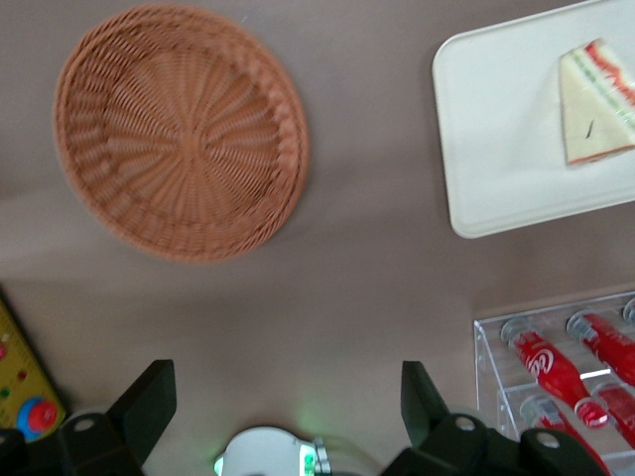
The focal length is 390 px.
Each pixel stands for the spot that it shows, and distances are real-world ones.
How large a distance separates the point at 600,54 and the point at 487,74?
0.13m

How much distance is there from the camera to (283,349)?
626 millimetres

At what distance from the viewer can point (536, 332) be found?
581mm

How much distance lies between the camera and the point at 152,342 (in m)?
0.61

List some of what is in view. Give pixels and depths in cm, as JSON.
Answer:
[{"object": "sandwich", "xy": [595, 101], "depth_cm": 44.0}, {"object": "tray", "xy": [495, 149], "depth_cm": 51.3}, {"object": "reddish-brown wicker basket", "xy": [181, 130], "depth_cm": 47.6}]

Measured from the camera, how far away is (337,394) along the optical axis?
666mm

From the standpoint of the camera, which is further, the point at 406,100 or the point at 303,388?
the point at 303,388

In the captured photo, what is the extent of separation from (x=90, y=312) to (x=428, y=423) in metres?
0.61

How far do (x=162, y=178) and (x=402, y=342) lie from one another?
1.443 feet

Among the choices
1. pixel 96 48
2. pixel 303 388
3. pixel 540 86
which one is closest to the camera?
pixel 96 48

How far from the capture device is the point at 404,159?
51.5 centimetres

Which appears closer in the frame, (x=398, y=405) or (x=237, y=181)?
(x=237, y=181)

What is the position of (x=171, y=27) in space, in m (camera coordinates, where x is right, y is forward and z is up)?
(-0.158, 0.404, 0.229)

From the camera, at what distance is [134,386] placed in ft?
0.41

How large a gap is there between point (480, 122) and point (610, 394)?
402 millimetres

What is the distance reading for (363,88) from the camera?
18.92 inches

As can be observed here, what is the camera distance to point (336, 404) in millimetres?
674

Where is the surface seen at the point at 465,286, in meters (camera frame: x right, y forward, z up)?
(0.225, 0.594, -0.066)
